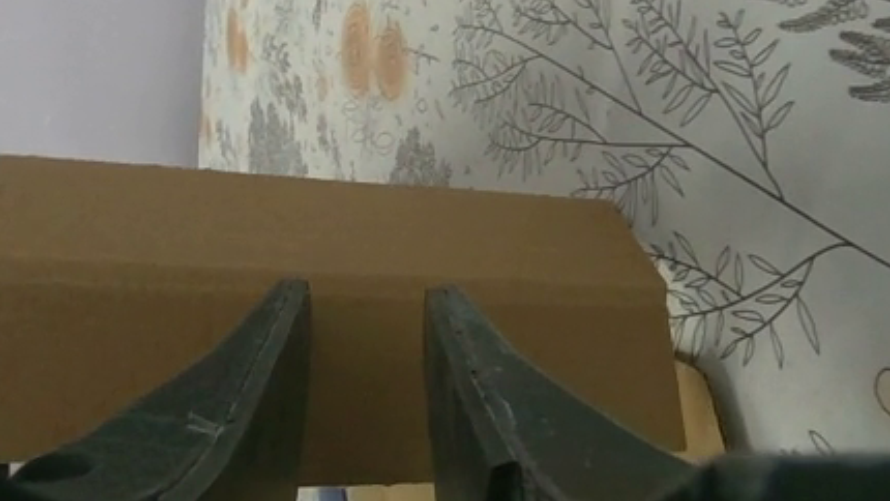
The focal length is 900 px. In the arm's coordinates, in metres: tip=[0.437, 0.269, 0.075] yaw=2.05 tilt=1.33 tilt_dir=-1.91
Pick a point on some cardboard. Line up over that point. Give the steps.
Cardboard: pixel (114, 257)
Going straight down, the gripper lands at: (618, 274)
Offset right in the picture ~ -0.016 m
Offset up in the picture ~ 0.006 m
Picture right, in the arm's axes = (cos(yaw), sin(yaw)) = (cos(2.05), sin(2.05)) = (-0.461, 0.887)
Picture up, in the arm's axes = (-sin(yaw), cos(yaw)) = (-0.887, -0.461)
Move = offset right * picture right + offset up * picture up = -0.016 * (-0.461, 0.887) + 0.006 * (-0.887, -0.461) = (0.002, -0.017) m
Target = tip + move = (0.437, 0.269) + (0.002, -0.017) = (0.439, 0.252) m
Length of the move = sqrt(0.002**2 + (-0.017)**2) = 0.017 m
Lined up already (within 0.02 m)? 0.017 < 0.02, so yes
